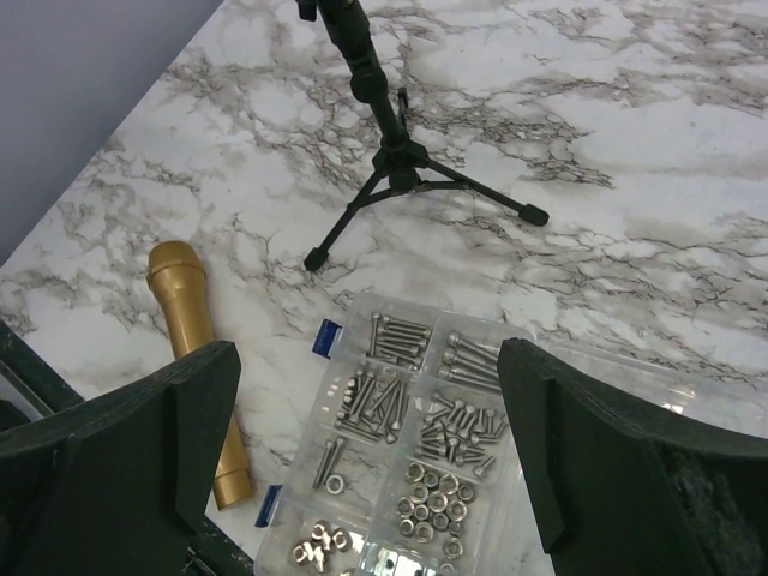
How far are the pincers' tips from the tripod? (Unit: inches) approx. 9.3 inches
